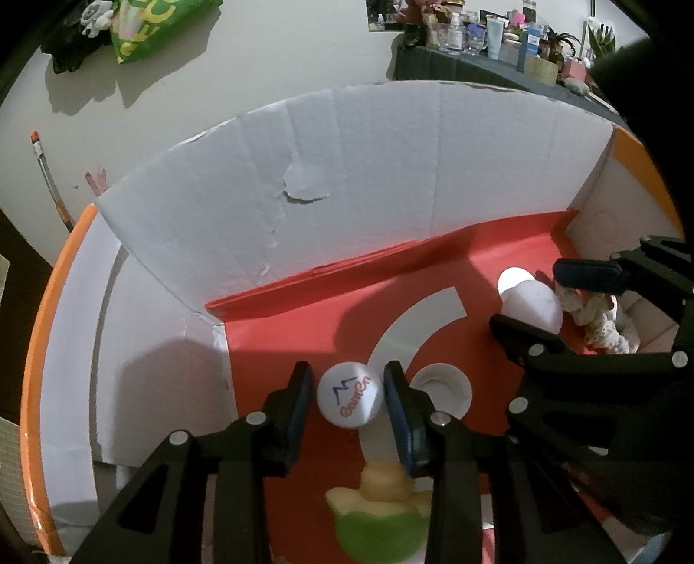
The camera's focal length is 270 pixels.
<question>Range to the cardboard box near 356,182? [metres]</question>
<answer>0.097 m.</answer>
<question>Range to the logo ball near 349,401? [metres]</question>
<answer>0.106 m.</answer>
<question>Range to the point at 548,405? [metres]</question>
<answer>0.058 m.</answer>
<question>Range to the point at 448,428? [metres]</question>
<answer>0.070 m.</answer>
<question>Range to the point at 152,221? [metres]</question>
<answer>0.077 m.</answer>
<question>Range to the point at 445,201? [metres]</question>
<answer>0.114 m.</answer>
